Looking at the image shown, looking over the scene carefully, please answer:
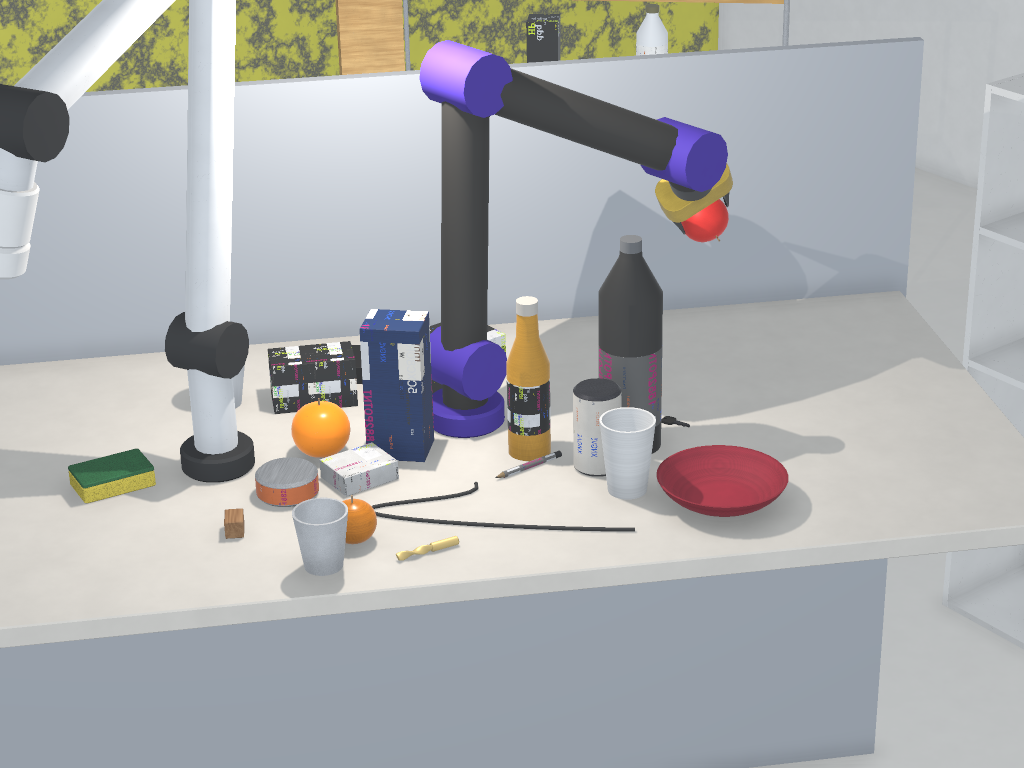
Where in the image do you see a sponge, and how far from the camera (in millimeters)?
[111, 475], 2742 millimeters

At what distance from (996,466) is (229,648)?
1.35 m

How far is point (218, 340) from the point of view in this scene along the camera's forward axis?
2691 mm

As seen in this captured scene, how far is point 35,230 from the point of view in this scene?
3.05m

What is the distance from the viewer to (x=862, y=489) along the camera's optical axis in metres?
2.73

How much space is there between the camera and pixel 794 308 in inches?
128.82

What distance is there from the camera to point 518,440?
2.81m

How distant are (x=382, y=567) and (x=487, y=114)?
62.3cm

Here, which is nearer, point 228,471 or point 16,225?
point 16,225

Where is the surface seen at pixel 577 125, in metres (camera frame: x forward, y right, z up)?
(2.760, 0.089, 0.353)

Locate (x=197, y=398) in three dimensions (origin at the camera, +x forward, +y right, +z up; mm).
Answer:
(2749, -428, -20)

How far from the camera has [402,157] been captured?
3095 millimetres

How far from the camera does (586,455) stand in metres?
2.76

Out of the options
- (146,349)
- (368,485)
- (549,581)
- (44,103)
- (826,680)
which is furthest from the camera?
(826,680)

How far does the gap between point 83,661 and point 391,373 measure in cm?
96.0

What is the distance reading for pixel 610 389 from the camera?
107.87 inches

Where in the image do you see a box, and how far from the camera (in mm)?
(359, 469), 2745 mm

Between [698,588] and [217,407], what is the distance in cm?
110.4

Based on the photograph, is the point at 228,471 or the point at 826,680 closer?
the point at 228,471
